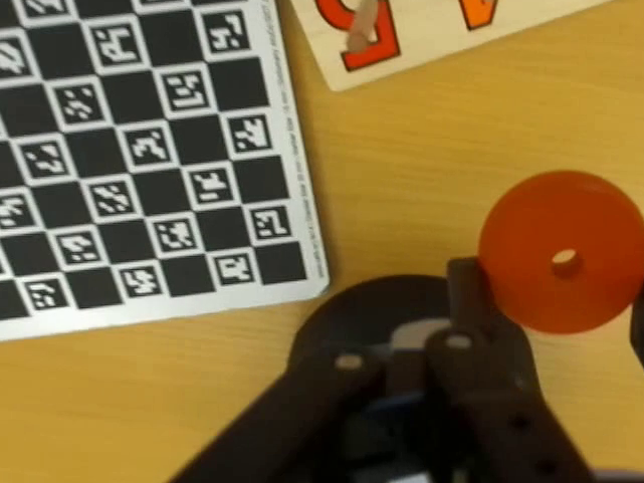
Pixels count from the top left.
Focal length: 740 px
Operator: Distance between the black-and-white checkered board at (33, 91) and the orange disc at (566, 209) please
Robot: 213 mm
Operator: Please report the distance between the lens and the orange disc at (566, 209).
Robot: 151 mm
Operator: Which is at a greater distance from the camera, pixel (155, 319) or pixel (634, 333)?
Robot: pixel (155, 319)
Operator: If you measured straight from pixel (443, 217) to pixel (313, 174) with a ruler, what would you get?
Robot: 58 mm
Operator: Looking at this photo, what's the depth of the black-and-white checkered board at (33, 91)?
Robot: 288 mm
